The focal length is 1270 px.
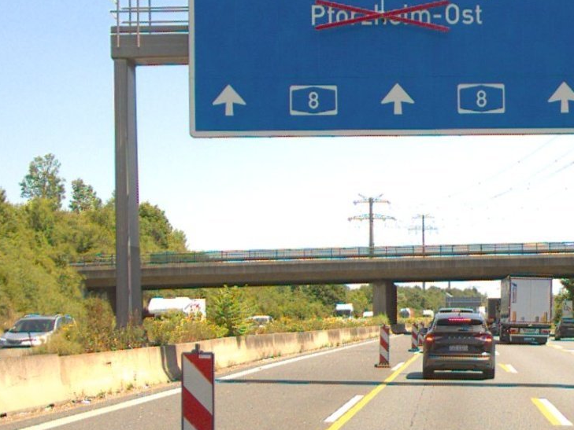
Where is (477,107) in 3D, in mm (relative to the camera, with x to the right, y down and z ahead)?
(4271, -2326, 28531)

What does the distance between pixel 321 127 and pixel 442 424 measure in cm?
1188

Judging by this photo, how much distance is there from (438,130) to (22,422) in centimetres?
1316

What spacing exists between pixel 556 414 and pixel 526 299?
55.1 meters

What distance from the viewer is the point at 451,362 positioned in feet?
99.6

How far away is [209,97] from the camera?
29220mm

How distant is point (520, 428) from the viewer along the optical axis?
56.7 ft

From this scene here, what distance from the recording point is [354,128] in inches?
1133

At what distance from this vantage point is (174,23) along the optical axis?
101 ft

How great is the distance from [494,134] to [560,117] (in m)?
1.53

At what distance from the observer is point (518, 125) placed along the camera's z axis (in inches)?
1118

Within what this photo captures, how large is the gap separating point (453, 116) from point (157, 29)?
6.89 m

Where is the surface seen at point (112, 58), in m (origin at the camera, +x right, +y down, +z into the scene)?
(-3.85, -3.33, 29.87)

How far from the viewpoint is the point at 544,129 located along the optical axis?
28.3m

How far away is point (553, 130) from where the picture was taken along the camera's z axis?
28.2m

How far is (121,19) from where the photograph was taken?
29.9 m

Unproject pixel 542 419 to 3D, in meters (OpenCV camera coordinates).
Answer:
(3.80, 2.92, 18.69)
